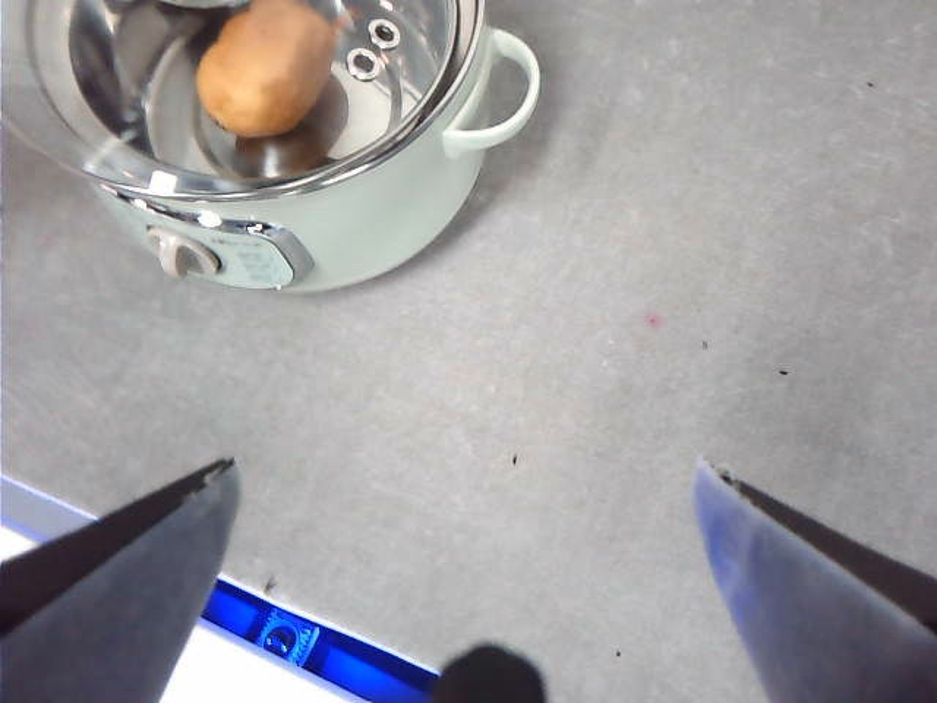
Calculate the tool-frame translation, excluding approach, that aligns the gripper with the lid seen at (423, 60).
left by 3.4 cm, then up by 9.1 cm

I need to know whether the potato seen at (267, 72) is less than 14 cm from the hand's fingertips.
no

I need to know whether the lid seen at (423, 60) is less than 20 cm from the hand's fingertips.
no

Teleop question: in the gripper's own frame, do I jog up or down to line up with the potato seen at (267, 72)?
up

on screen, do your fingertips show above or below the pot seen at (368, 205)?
below

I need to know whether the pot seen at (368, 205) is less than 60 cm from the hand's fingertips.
yes

